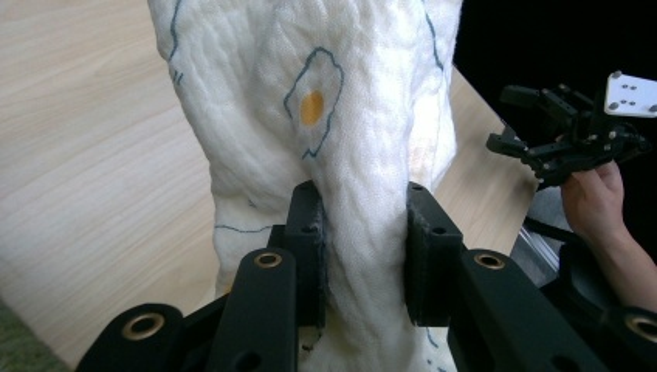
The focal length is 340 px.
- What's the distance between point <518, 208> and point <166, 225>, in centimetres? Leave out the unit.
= 44.1
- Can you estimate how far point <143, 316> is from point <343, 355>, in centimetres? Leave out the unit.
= 5.7
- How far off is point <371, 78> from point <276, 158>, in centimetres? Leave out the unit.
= 4.0
